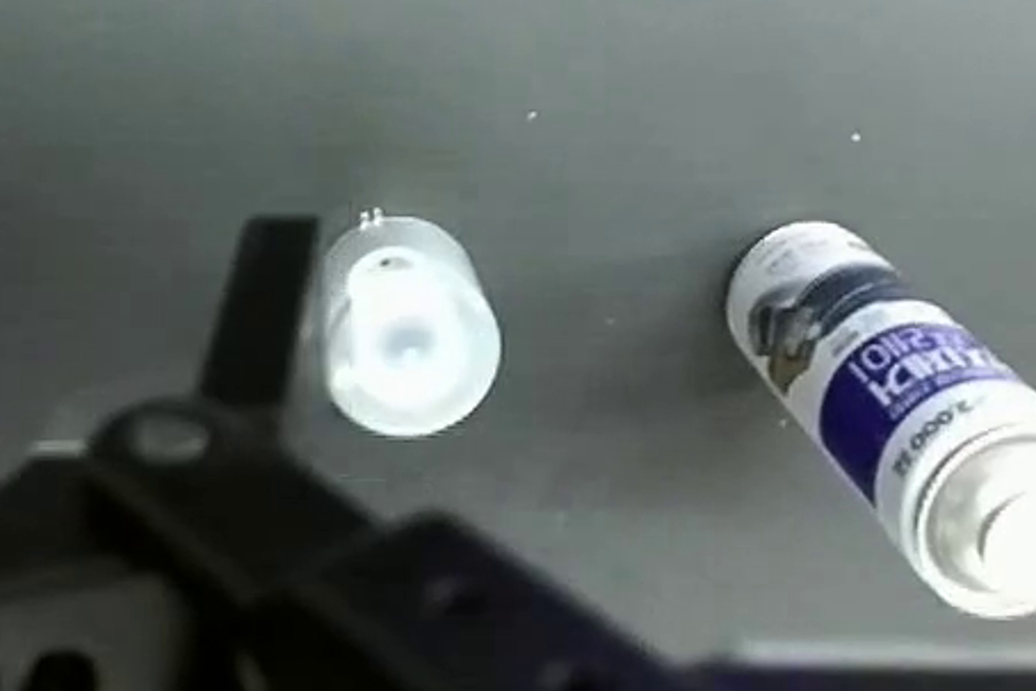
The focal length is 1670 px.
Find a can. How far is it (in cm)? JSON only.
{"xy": [970, 464], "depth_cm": 45.9}
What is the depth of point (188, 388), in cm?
59.6
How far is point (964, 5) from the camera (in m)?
0.607
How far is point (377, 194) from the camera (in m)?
0.589
